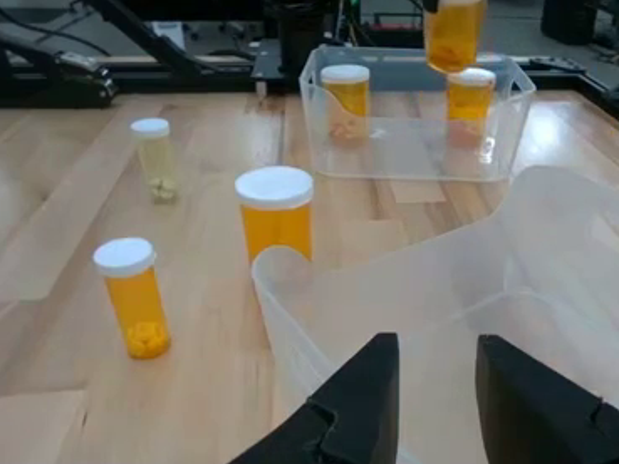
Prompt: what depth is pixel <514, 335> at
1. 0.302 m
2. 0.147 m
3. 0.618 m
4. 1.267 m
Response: 1.

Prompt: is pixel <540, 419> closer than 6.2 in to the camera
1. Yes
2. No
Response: 1.

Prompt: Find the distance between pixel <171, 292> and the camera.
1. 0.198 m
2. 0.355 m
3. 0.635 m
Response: 2.

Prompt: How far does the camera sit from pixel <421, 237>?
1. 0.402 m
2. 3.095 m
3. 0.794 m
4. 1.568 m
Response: 1.

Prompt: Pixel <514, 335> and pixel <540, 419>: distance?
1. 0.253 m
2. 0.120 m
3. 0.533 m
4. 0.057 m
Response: 1.

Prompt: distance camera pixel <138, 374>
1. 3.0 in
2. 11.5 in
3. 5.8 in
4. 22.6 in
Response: 2.

